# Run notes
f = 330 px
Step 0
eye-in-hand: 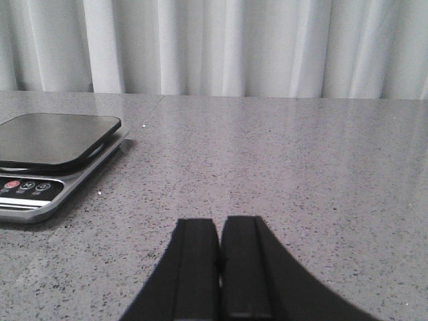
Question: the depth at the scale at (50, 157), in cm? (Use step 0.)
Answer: 31.6 cm

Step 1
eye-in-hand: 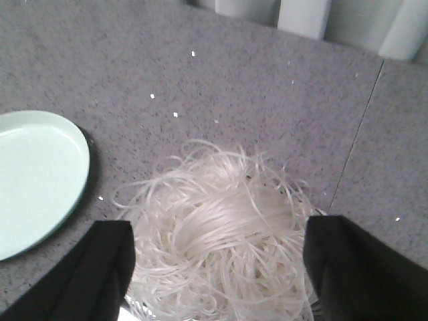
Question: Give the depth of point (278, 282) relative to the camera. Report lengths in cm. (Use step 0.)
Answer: 7.2 cm

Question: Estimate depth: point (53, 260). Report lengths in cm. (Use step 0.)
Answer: 24.0 cm

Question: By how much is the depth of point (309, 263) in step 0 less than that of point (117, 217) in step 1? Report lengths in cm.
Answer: 9.6 cm

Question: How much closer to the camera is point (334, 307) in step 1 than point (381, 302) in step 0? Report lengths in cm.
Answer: 12.9 cm

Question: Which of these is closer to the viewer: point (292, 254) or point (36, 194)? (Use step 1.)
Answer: Point (292, 254)

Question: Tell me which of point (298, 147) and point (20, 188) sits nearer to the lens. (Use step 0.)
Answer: Point (20, 188)

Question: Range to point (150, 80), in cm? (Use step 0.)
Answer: 71.6 cm

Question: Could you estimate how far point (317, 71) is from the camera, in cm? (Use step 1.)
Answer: 44.0 cm

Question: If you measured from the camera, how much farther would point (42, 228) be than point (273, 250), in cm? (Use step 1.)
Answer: 5.1 cm

